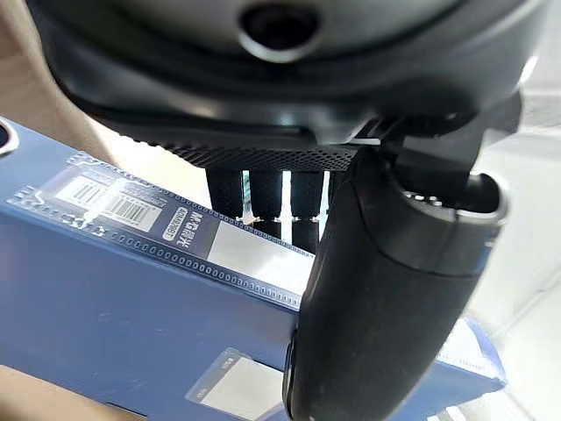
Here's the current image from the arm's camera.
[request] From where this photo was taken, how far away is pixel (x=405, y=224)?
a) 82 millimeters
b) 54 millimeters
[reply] b
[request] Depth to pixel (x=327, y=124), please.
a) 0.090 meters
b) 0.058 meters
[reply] b
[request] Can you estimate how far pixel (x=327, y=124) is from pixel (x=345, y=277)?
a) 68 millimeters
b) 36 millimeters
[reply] b
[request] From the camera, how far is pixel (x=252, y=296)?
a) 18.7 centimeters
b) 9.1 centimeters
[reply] b
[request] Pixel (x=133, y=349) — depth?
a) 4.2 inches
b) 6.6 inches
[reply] a
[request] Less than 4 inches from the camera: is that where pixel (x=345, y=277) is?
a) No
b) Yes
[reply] b
